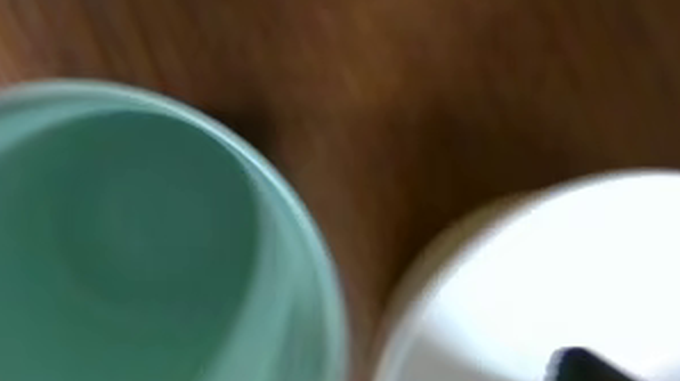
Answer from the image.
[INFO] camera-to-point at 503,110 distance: 8.0 inches
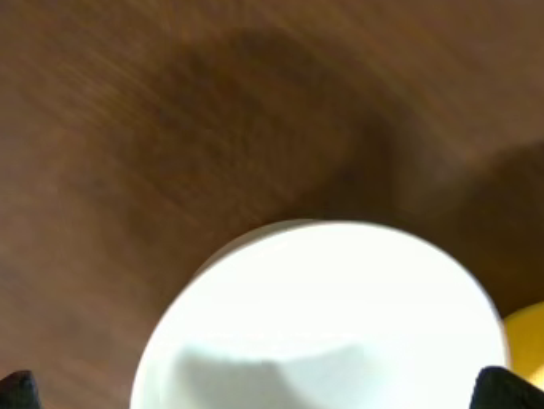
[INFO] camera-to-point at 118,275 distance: 7.4 inches
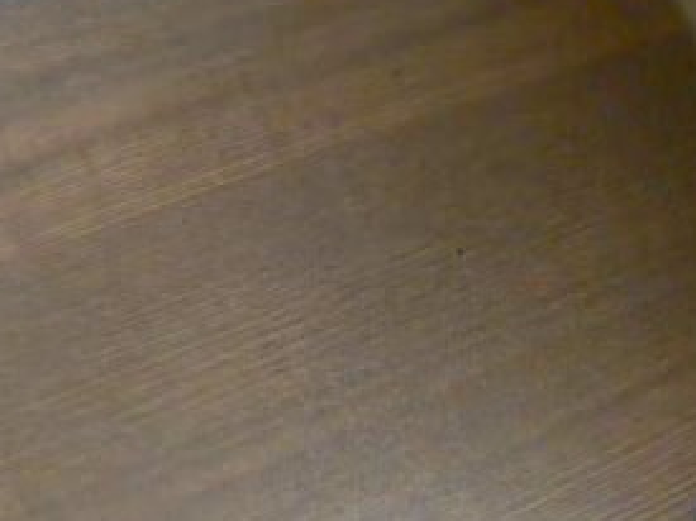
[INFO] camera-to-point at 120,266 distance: 16.0 inches
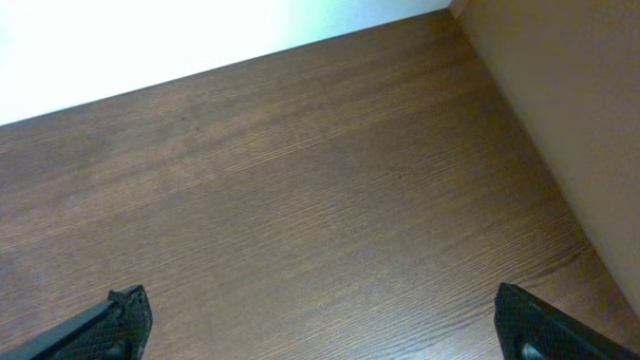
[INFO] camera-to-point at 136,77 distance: 16.3 inches
